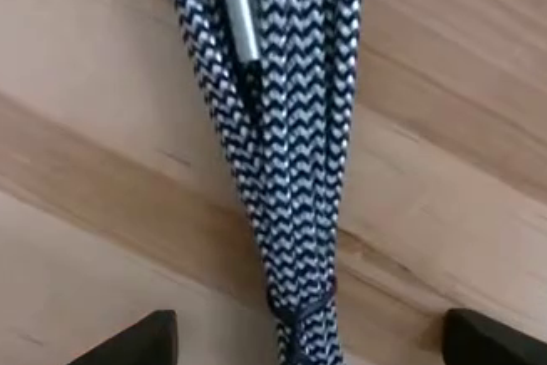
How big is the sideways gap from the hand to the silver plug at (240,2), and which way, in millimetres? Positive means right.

-14

